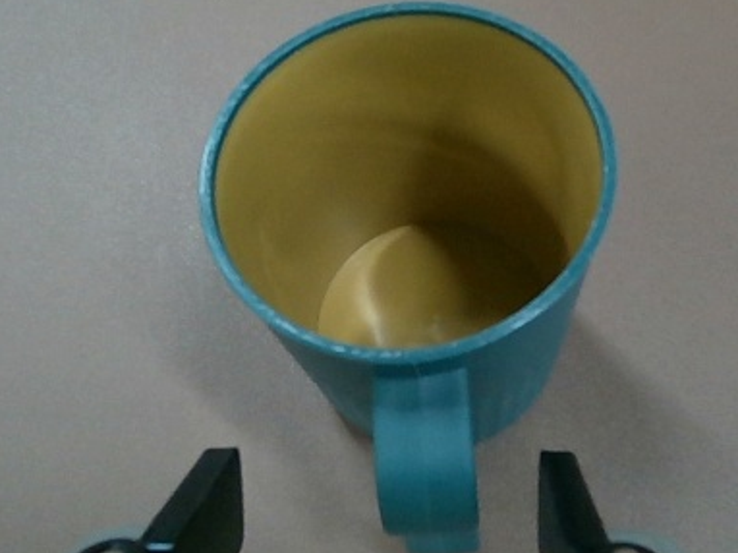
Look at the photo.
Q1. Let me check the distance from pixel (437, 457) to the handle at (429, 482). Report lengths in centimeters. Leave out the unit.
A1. 0.5

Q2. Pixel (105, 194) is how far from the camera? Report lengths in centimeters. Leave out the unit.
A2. 27.5

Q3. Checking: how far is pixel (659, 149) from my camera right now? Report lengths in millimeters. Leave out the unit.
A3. 251

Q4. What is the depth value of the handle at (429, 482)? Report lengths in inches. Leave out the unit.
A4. 5.2

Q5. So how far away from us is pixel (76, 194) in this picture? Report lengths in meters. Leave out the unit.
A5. 0.277

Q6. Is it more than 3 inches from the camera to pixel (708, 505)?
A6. yes

